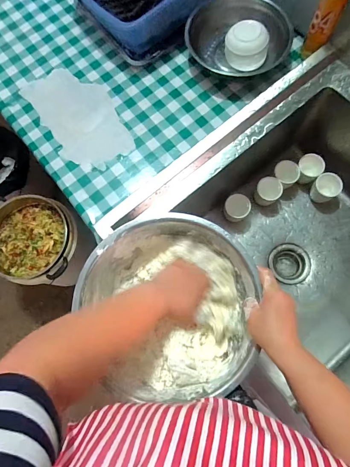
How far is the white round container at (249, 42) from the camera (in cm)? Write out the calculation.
Edges: (246, 19), (246, 71)
True size ≈ 12.3 cm
Apparent size = 71 - 19 = 52 px
Focal length ≈ 300 px
Distance = focal length * true size / apparent size = 300 * 12.3 / 52 = 71.0 cm
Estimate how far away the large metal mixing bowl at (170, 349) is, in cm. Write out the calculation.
Edges: (167, 213), (165, 403)
True size ≈ 31.0 cm
Apparent size = sqrt((167 - 165)^2 + (403 - 213)^2) = 190 px
Distance = focal length * true size / apparent size = 300 * 31.0 / 190 = 48.9 cm
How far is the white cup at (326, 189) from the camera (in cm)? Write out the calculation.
Edges: (310, 188), (342, 188)
True size ≈ 8.9 cm
Apparent size = 342 - 310 = 32 px
Distance = focal length * true size / apparent size = 300 * 8.9 / 32 = 83.4 cm
